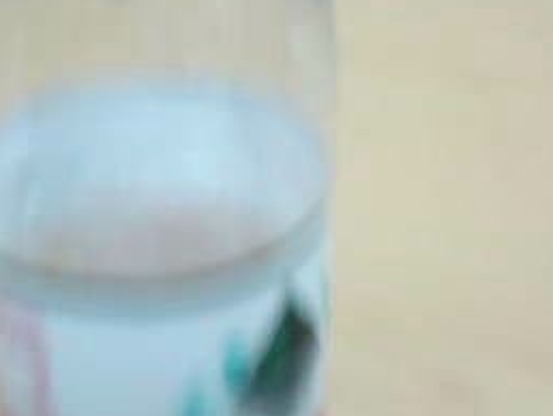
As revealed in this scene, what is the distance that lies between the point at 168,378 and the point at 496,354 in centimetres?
18.6

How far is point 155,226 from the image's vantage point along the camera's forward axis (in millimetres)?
140

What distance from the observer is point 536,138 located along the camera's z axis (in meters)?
0.416

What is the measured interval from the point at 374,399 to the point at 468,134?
162 millimetres

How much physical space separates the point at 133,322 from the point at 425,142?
0.289 metres

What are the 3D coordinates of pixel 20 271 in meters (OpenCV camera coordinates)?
(-0.038, 0.009, 0.142)

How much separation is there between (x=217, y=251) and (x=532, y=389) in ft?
0.601

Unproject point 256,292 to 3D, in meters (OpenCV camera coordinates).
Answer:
(-0.003, 0.013, 0.147)

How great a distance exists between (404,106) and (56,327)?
1.041 ft

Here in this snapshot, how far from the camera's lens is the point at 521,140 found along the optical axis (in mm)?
415

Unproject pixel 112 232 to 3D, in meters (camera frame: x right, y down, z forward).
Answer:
(-0.024, 0.004, 0.140)

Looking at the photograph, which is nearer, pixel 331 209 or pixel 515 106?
pixel 331 209

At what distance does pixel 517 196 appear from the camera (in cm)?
38.2

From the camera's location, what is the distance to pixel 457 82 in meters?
0.457

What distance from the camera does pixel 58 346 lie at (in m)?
0.144

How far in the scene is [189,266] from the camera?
0.141m

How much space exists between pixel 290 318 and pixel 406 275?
0.632ft

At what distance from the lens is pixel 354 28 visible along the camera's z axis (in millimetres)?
507

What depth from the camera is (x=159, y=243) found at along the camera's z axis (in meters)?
0.140
